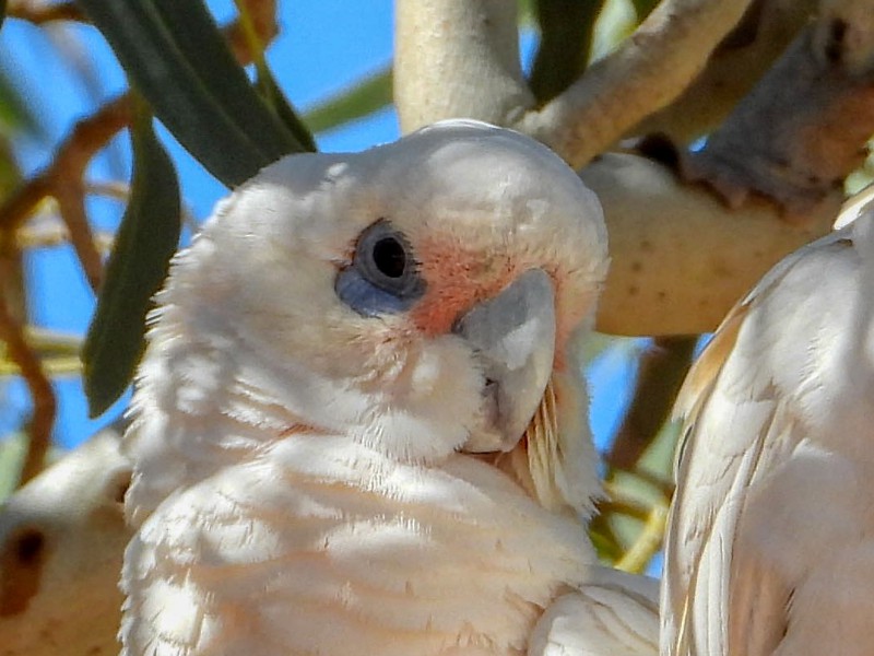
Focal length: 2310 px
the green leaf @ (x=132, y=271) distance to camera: 46.0 cm
